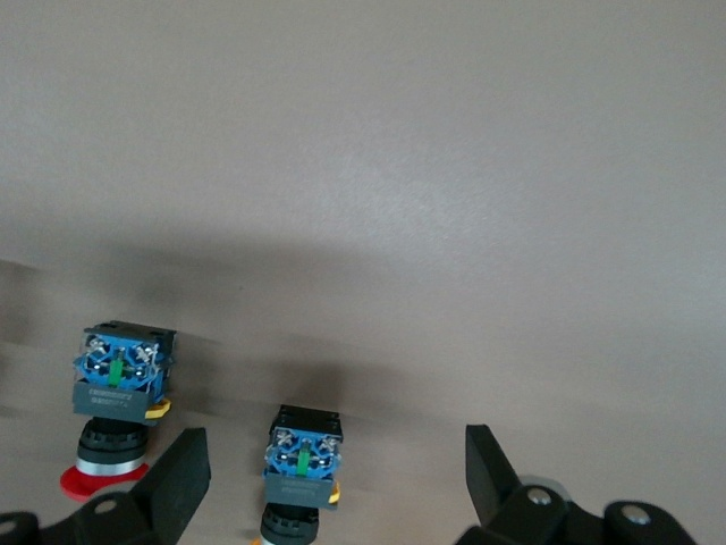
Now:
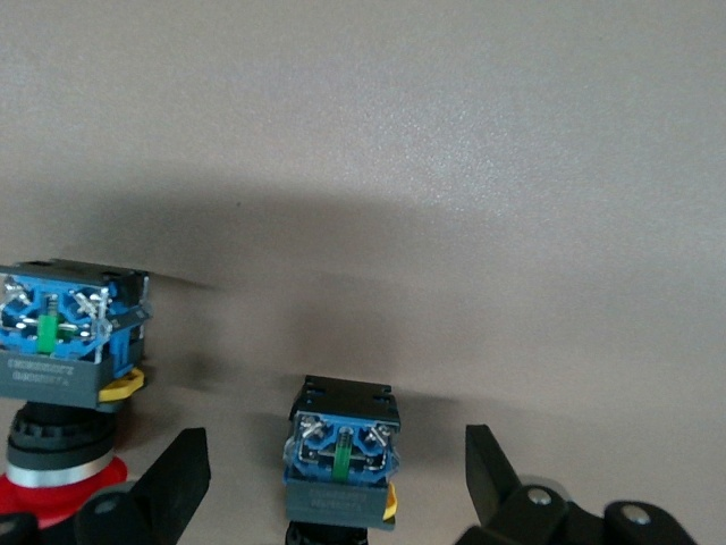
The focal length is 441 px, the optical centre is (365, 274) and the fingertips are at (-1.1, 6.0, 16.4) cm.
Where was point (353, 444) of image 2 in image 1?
[311, 450]
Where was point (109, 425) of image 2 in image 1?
[145, 436]
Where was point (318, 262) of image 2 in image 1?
[293, 327]
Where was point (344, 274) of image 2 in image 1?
[310, 335]
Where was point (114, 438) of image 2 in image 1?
[146, 446]
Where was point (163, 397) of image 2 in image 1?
[181, 418]
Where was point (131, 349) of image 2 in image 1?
[162, 383]
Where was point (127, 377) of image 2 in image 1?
[160, 403]
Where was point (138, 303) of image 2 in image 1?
[171, 353]
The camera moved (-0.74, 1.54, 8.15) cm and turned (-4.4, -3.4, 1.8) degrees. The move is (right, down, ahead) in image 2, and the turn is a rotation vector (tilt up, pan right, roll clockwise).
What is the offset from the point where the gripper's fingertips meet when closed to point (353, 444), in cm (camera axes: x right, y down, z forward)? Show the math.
Same point in image 1: (311, 450)
Lens distortion: small
Corrected for the turn = (311, 450) rotated by (4.4, 3.4, -1.8) degrees = (343, 412)
Shift in y = 412 - 444 = -32 px
Pixels from centre = 412 - 274 = 138 px
Depth = (focal length · move down - pixels from centre · move ahead) / shift = (441 · 1.54 - 138 · 8.15) / (-32) = (679.14 - 1124.7) / (-32) = -445.56 / (-32) = 13.9 cm
Right of the camera = (x - centre x) · depth / focal length = (353 - 365) · 13.9 / 441 = -0.4 cm
Down from the camera = (y - centre y) · depth / focal length = (444 - 274) · 13.9 / 441 = 5.4 cm
From the fingertips = (right, down, depth) - fingertips = (-0.4, 5.4, 13.9) - (-1.1, 6.0, 16.4) = (0.7, -0.6, -2.5) cm
Would the fingertips close on that exact spot? yes
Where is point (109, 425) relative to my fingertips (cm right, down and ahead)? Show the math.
Same point in image 1: (145, 436)
Lens distortion: small
Corrected for the turn = (145, 436) rotated by (4.4, 3.4, -1.8) degrees = (186, 401)
Shift in x = 186 - 109 = 77 px
Pixels from centre = 186 - 365 = -179 px
Depth = (focal length · move right - pixels from centre · move ahead) / shift = (441 · (-0.74) - (-179) · 8.15) / 77 = (-326.34 - (-1458.85)) / 77 = 1132.51 / 77 = 14.7 cm
Right of the camera ≈ -8.7 cm
Down from the camera ≈ 5.1 cm
From the fingertips = (right, down, depth) - fingertips = (-8.7, 5.1, 14.7) - (-1.1, 6.0, 16.4) = (-7.6, -0.9, -1.7) cm
Would the fingertips close on that exact spot? no
